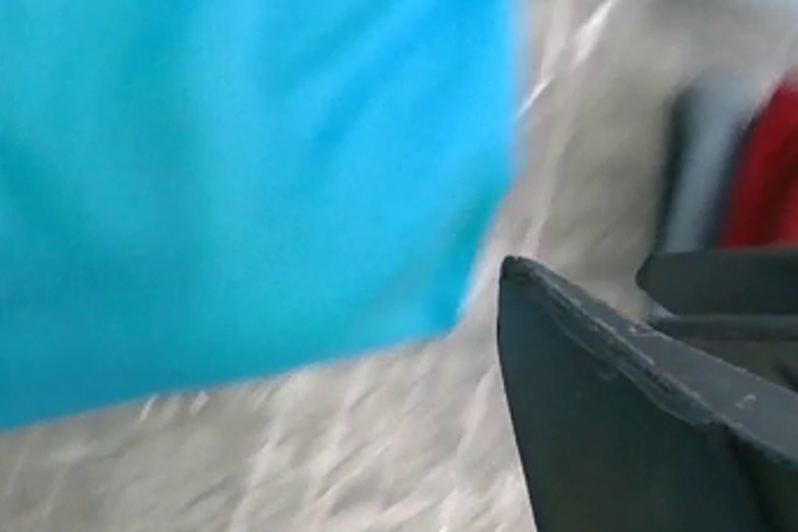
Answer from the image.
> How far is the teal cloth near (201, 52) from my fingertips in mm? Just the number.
150
